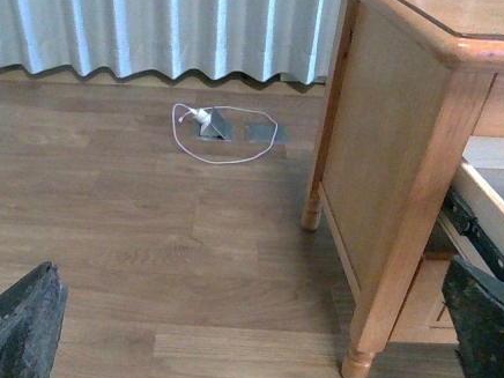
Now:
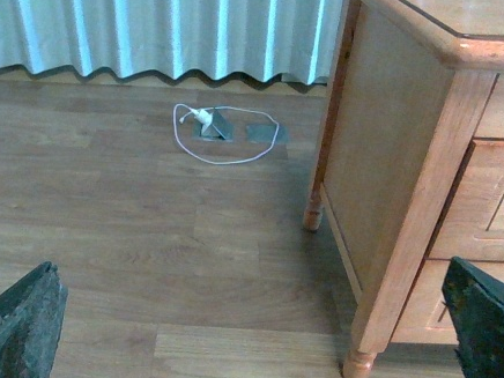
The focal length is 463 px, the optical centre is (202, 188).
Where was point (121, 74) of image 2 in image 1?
[120, 74]
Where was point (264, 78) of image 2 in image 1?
[263, 77]
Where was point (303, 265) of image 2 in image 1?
[302, 264]
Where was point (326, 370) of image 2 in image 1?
[325, 370]
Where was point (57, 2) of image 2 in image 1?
[55, 2]
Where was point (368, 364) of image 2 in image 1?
[366, 364]
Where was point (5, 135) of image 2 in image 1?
[3, 135]
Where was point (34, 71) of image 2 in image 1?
[32, 70]
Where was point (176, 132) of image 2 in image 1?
[175, 132]
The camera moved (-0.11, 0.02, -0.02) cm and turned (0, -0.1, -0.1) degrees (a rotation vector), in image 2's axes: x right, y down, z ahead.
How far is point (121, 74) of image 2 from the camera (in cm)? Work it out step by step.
In image 1: (120, 74)
Lens distortion: small
Without the rotation = (120, 74) rotated by (0, 0.1, 0.1) degrees = (121, 74)
Disparity in x = 121 - 121 = 0 px, too small to triangulate
Depth ≈ 158.2 cm
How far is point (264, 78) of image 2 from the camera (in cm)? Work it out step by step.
In image 1: (263, 77)
Lens distortion: small
Without the rotation = (263, 77) rotated by (0, 0.1, 0.1) degrees = (264, 77)
Disparity in y = 77 - 78 = -1 px, too small to triangulate
Depth ≈ 159.2 cm
